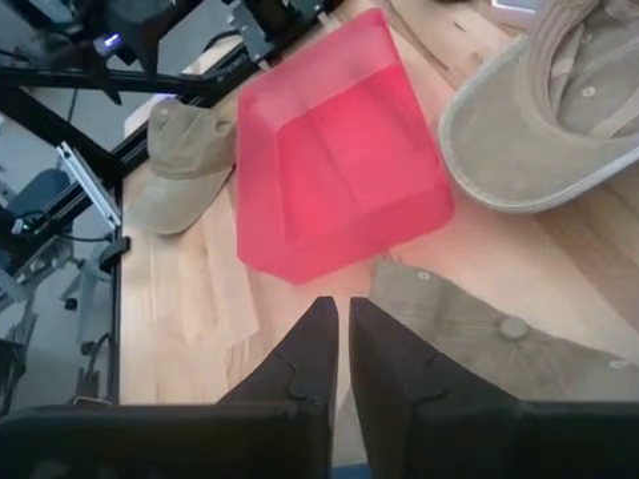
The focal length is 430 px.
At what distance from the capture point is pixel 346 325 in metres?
0.092

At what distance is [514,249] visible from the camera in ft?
1.073

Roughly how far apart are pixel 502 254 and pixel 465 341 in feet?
0.265

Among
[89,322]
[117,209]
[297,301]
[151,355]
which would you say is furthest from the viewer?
[89,322]

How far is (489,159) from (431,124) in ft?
0.358

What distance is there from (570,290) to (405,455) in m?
0.278

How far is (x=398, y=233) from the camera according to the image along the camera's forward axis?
0.369 meters

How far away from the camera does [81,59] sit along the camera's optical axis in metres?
0.444

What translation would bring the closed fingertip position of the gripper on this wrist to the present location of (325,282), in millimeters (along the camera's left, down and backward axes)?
(1, 21, -291)

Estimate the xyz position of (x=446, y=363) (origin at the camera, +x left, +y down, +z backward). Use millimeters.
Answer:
(-21, 20, -71)

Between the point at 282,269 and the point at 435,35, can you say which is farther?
the point at 435,35

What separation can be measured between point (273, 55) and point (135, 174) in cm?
29.8

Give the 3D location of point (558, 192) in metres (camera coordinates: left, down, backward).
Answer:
(-0.140, -0.028, -0.259)

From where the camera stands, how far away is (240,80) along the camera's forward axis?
2.163 ft

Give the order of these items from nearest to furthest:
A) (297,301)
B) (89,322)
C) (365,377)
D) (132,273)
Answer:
(365,377) < (297,301) < (132,273) < (89,322)

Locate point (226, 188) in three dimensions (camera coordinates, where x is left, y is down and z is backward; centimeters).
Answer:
(11.9, -6.6, -55.0)

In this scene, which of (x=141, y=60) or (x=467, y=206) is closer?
(x=467, y=206)

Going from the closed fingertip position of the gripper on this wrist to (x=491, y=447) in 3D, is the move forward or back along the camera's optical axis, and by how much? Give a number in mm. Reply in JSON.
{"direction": "back", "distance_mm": 68}

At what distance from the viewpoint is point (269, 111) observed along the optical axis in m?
0.534

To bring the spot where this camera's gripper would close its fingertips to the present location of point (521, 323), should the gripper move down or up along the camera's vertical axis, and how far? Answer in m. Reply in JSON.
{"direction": "down", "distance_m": 0.038}

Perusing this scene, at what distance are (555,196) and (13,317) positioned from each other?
2883 millimetres

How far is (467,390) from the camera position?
63 millimetres

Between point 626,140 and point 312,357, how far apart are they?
0.968ft

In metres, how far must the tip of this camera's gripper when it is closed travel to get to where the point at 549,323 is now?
0.236

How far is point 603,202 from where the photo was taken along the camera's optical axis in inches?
12.24

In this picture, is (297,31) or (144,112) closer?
(297,31)

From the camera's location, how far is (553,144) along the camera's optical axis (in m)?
0.322
